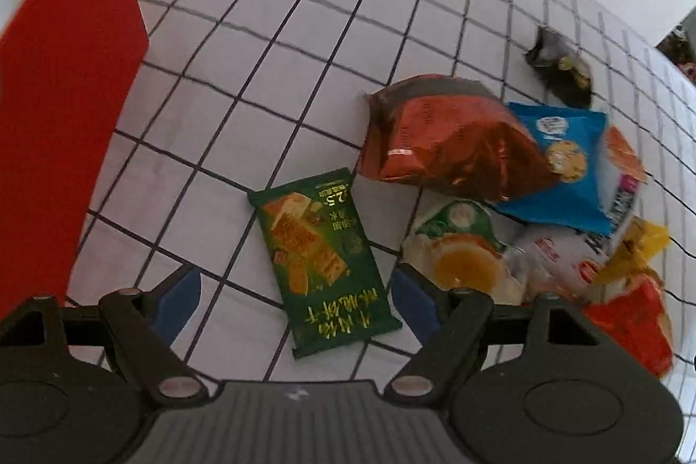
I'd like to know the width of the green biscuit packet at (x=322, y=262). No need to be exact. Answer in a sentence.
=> The width across the green biscuit packet at (x=322, y=262) works out to 5 cm.
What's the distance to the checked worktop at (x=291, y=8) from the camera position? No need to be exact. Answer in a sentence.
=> The z-distance from the camera to the checked worktop at (x=291, y=8) is 25 cm.
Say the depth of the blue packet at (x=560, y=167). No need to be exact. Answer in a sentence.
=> From the lens, the blue packet at (x=560, y=167) is about 18 cm away.
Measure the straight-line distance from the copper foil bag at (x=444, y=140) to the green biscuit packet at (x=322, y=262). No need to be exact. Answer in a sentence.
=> The copper foil bag at (x=444, y=140) and the green biscuit packet at (x=322, y=262) sit about 8 cm from each other.
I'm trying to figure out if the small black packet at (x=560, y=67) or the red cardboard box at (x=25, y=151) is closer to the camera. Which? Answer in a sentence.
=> Depth-wise, of the small black packet at (x=560, y=67) and the red cardboard box at (x=25, y=151), the nearer is the red cardboard box.
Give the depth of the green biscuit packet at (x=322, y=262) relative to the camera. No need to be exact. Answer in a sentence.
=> The z-distance from the camera to the green biscuit packet at (x=322, y=262) is 18 cm.
